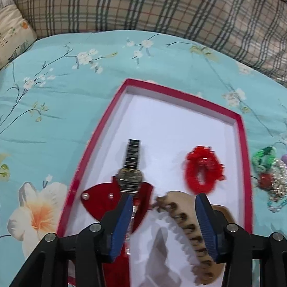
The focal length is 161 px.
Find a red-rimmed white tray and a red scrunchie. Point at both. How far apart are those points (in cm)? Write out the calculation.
Red-rimmed white tray: pixel (243, 151), depth ≈ 22.8 cm
Red scrunchie: pixel (202, 171), depth ≈ 20.6 cm
Difference across the image ≈ 7.7 cm
Depth difference = 22.8 − 20.6 = 2.2 cm
Straight-line distance = √(difference across the image² + depth difference²) = √(7.7² + 2.2²) = 8.0 cm
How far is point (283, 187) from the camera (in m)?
0.23
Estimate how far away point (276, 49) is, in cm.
33.8
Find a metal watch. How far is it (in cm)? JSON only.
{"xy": [131, 171], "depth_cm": 17.5}
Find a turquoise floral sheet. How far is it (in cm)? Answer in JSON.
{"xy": [54, 88], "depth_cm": 21.6}
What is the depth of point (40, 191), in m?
0.15
